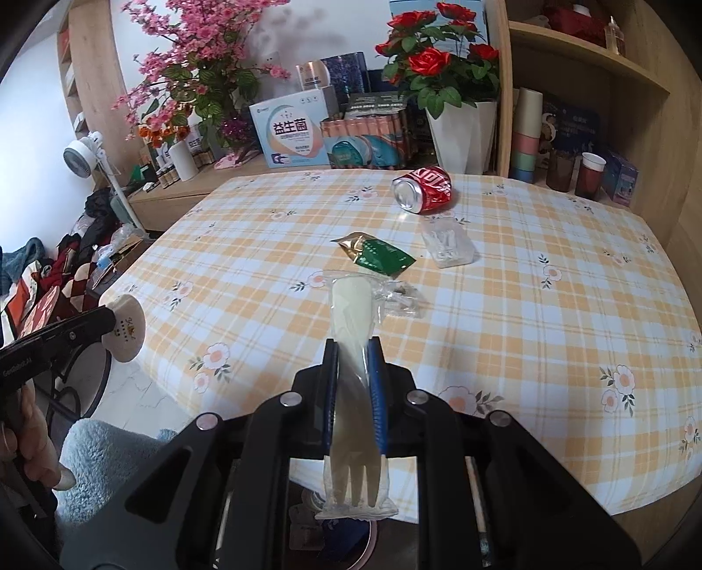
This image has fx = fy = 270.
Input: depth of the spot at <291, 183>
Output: 61.5 cm
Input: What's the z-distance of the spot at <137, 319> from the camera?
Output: 15.5 cm
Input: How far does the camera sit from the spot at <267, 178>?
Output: 67.9 cm
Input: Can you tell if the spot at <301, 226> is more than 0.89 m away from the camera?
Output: no
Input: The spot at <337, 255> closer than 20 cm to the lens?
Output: no
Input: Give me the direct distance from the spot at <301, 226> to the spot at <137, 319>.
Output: 33.8 cm
